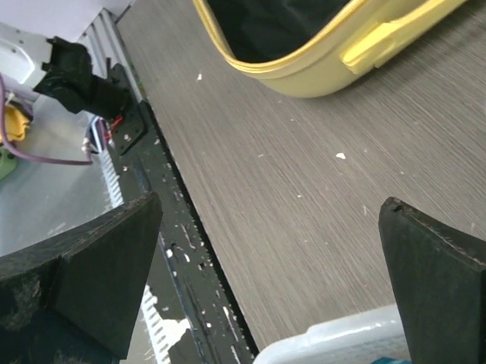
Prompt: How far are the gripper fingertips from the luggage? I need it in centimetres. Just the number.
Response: 38.5

